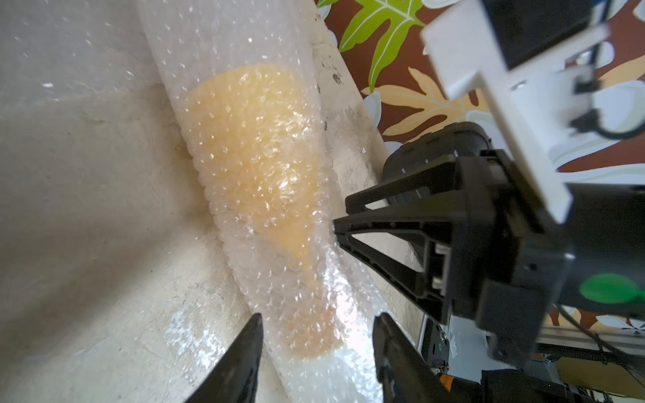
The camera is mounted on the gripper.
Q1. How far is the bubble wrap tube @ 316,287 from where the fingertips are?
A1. approx. 5.6 cm

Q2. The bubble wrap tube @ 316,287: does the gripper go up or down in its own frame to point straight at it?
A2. down

